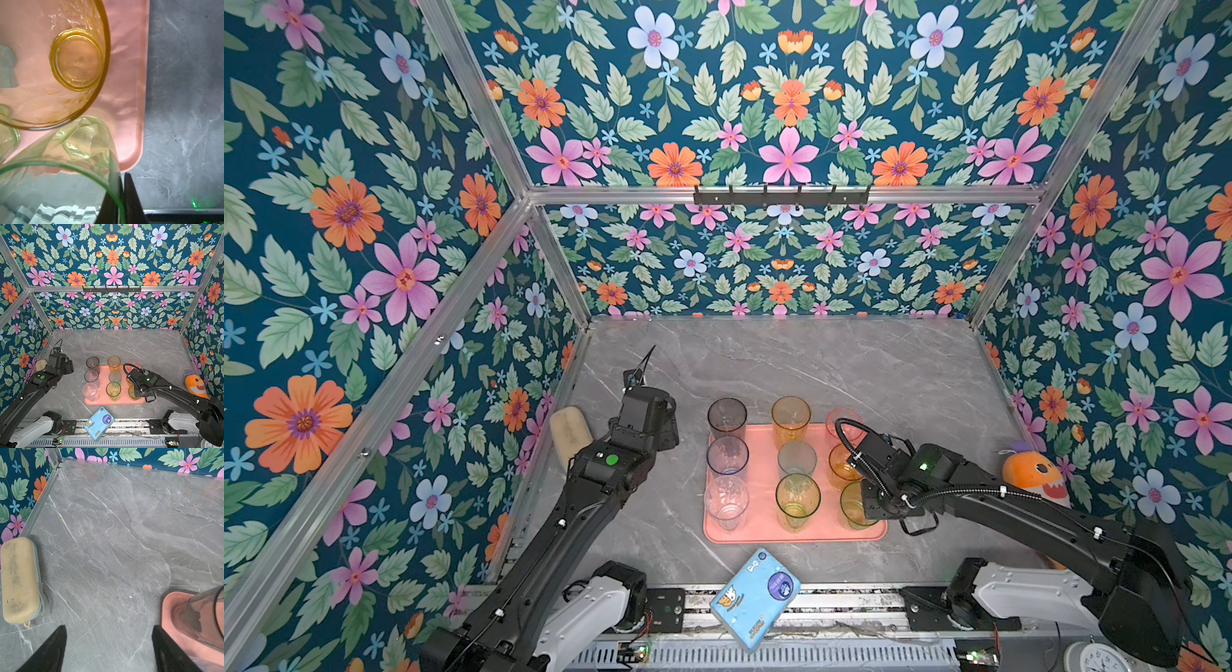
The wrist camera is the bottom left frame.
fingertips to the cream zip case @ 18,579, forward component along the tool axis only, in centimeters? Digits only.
15.4
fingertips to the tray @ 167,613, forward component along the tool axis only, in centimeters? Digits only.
12.9
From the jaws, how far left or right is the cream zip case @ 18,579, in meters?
left: 0.183
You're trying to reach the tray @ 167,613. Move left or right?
right
